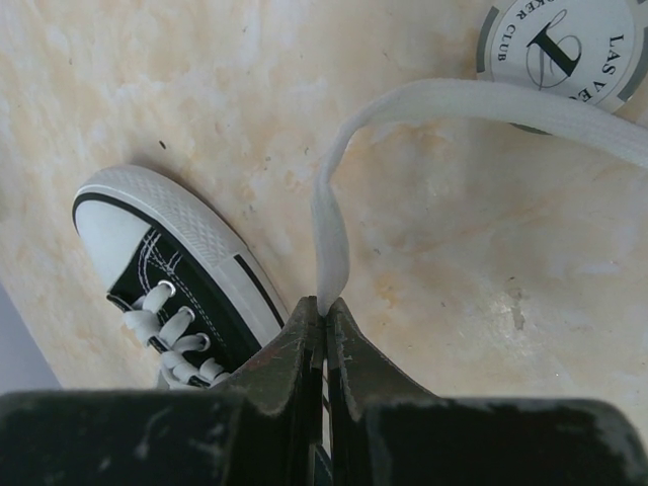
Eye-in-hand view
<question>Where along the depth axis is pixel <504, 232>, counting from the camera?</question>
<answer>It's 13.1 cm away.</answer>
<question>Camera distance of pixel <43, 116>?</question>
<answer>About 31.0 cm.</answer>
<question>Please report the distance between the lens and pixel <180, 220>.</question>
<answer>Close to 20.4 cm.</answer>
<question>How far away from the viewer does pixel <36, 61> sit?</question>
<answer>I'd say 28.5 cm.</answer>
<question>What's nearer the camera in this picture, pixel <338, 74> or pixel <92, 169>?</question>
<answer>Should be pixel <338, 74>.</answer>
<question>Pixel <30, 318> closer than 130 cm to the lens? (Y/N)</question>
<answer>Y</answer>
